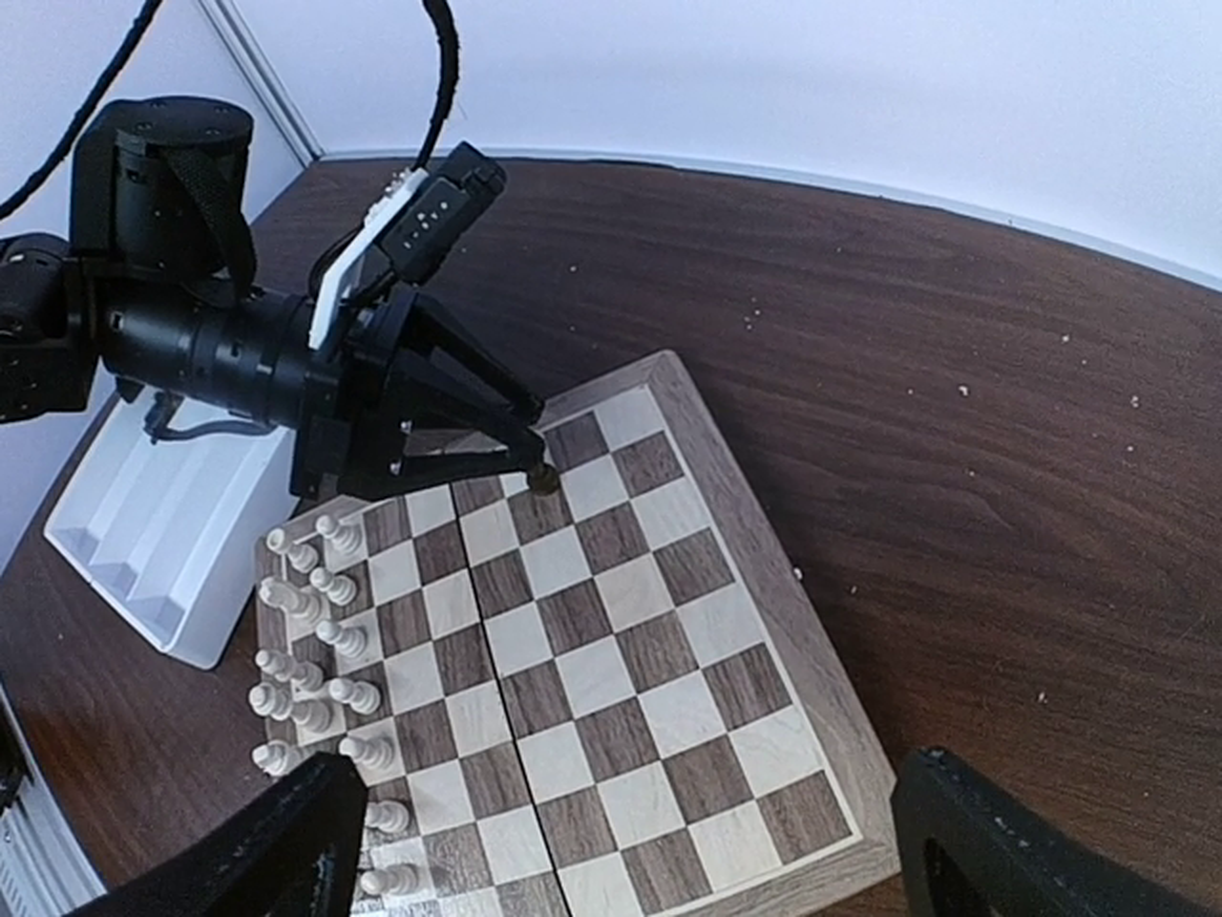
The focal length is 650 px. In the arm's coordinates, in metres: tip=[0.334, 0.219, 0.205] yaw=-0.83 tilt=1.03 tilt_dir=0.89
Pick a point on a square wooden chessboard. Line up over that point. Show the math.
Square wooden chessboard: at (621, 717)
Spot straight below the gripper: (733, 825)
Gap right in the picture ≈ -0.045 m
Gap up in the picture ≈ 0.050 m
Picture right, in the arm's axes = (cos(yaw), sin(yaw)) = (cos(-0.83), sin(-0.83)) = (0.675, -0.738)
Picture up, in the arm's axes = (-sin(yaw), cos(yaw)) = (0.738, 0.675)
Move = gap right · picture right + gap up · picture up = -0.045 · (0.675, -0.738) + 0.050 · (0.738, 0.675) = (0.007, 0.067) m
New position = tip + move = (0.334, 0.219) + (0.007, 0.067) = (0.341, 0.286) m
Distance to move = √(0.007² + 0.067²) = 0.067 m
Lined up already (within 0.02 m)? 0.067 ≥ 0.02, so no
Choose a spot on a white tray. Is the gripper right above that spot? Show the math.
White tray: at (184, 562)
Spot straight below the gripper: (733, 825)
Gap right in the picture ≈ -0.378 m
Gap up in the picture ≈ 0.156 m
Picture right, in the arm's axes = (cos(yaw), sin(yaw)) = (cos(-0.83), sin(-0.83)) = (0.675, -0.738)
Picture up, in the arm's axes = (-sin(yaw), cos(yaw)) = (0.738, 0.675)
Move = gap right · picture right + gap up · picture up = -0.378 · (0.675, -0.738) + 0.156 · (0.738, 0.675) = (-0.140, 0.384) m
New position = tip + move = (0.334, 0.219) + (-0.140, 0.384) = (0.194, 0.603) m
Distance to move = √((-0.140)² + 0.384²) = 0.409 m
Lined up (within 0.02 m)? 0.409 ≥ 0.02, so no
